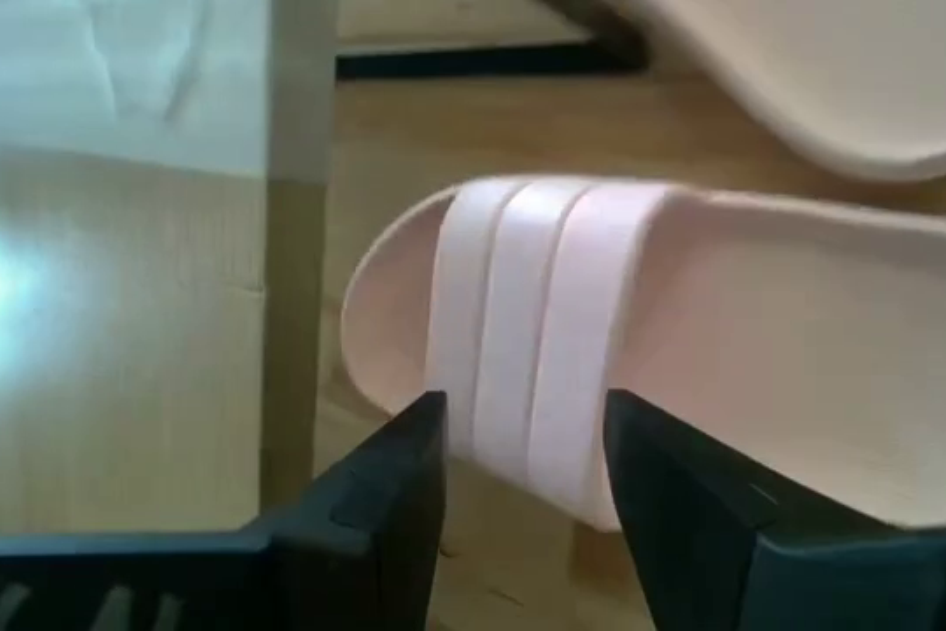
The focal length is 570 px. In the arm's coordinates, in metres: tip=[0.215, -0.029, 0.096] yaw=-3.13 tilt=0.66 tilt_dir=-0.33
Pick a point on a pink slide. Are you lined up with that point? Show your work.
Pink slide: pixel (811, 323)
Going straight down, the gripper lands at: (687, 336)
Error right in the image ≈ 0.036 m
Error up in the image ≈ 0.008 m
Image right, in the arm's axes = (cos(yaw), sin(yaw)) = (cos(-3.13), sin(-3.13)) = (-1.000, -0.012)
Image up, in the arm's axes = (-sin(yaw), cos(yaw)) = (0.012, -1.000)
Move = error right × image right + error up × image up = 0.036 × (-1.000, -0.012) + 0.008 × (0.012, -1.000) = (-0.036, -0.008) m
New position = tip + move = (0.215, -0.029) + (-0.036, -0.008) = (0.179, -0.037) m
Length of the move = √((-0.036)² + (-0.008)²) = 0.037 m
Lined up (within 0.02 m)? 0.037 ≥ 0.02, so no
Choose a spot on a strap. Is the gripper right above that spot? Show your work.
Strap: pixel (614, 212)
Going straight down, the gripper lands at: (687, 336)
Error right in the image ≈ -0.008 m
Error up in the image ≈ 0.040 m
Image right, in the arm's axes = (cos(yaw), sin(yaw)) = (cos(-3.13), sin(-3.13)) = (-1.000, -0.012)
Image up, in the arm's axes = (-sin(yaw), cos(yaw)) = (0.012, -1.000)
Move = error right × image right + error up × image up = -0.008 × (-1.000, -0.012) + 0.040 × (0.012, -1.000) = (0.008, -0.040) m
New position = tip + move = (0.215, -0.029) + (0.008, -0.040) = (0.223, -0.069) m
Length of the move = √(0.008² + (-0.040)²) = 0.041 m
Lined up (within 0.02 m)? 0.041 ≥ 0.02, so no
